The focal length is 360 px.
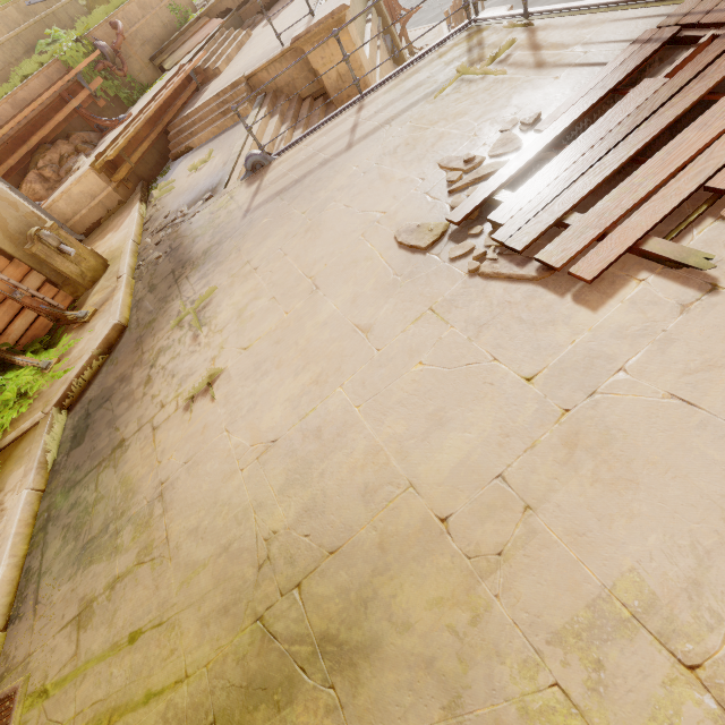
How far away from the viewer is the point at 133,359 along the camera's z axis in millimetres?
5250

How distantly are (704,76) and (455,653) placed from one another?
15.2 ft

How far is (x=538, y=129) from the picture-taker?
3.59 meters

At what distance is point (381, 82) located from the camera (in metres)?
6.34

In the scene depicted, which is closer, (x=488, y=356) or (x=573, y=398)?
(x=573, y=398)

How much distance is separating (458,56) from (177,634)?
786 cm

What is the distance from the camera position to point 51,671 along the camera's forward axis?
299cm

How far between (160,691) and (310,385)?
239 centimetres

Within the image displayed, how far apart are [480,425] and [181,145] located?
12.2m

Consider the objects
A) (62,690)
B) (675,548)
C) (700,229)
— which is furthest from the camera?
(62,690)

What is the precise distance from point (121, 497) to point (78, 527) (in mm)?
606

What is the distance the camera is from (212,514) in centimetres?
308

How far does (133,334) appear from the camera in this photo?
5.70 m

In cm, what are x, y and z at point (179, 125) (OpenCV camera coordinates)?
(-546, -708, 1082)

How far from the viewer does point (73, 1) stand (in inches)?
516

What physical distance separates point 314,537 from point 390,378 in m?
1.31

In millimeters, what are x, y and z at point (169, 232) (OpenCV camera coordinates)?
(-3986, -2677, 7480)

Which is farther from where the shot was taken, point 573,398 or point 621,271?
point 621,271

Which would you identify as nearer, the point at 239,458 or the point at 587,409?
the point at 587,409

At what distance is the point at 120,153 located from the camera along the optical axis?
31.1ft

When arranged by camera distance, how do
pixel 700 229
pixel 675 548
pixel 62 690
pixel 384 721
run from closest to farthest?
pixel 675 548 → pixel 384 721 → pixel 700 229 → pixel 62 690

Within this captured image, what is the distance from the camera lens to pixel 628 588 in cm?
171

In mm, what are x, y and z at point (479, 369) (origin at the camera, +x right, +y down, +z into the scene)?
(857, 54, 2648)
